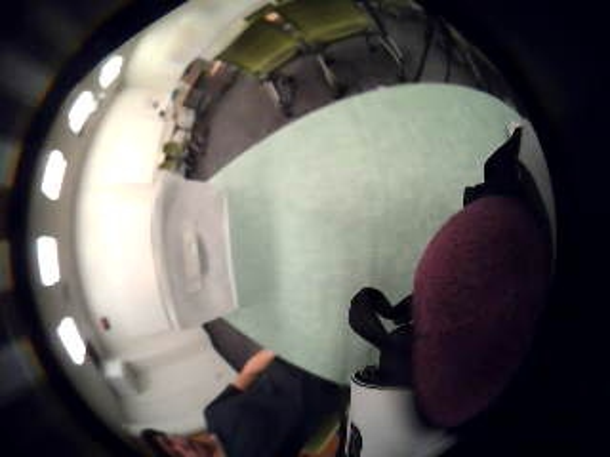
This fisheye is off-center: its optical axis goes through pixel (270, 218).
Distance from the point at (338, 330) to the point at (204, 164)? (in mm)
2940 millimeters

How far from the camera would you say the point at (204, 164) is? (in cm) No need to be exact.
251 centimeters

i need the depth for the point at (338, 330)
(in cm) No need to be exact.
17 centimeters

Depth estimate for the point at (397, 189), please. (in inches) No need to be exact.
5 inches

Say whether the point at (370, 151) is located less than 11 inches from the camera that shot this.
Yes

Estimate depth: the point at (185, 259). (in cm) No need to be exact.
28 centimeters

